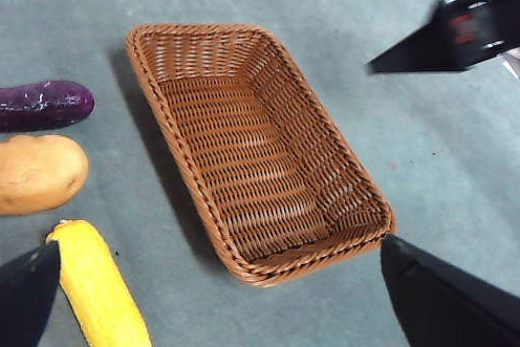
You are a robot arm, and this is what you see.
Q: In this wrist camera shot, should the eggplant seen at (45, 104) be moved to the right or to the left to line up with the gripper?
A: right
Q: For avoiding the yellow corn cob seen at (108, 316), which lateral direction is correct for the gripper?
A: right
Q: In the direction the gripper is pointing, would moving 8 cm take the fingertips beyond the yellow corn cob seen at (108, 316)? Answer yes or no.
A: no
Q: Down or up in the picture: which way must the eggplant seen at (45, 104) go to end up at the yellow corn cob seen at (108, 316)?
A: down
